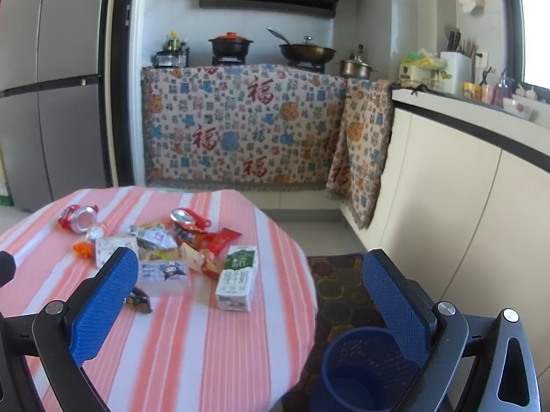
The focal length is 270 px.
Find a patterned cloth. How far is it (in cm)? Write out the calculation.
Pixel: (252, 126)
Endpoints: (244, 66), (244, 188)
Size in pixels = 188 − 66 = 122 px
Physical size ≈ 58.6 cm
Distance from the camera = focal length × physical size ÷ size in pixels = 270 × 58.6 ÷ 122 = 129.7 cm
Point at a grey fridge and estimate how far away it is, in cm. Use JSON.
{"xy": [49, 53], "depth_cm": 100.3}
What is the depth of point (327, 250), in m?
1.232
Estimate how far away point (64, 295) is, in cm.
33.0
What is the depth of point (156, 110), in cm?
117.4
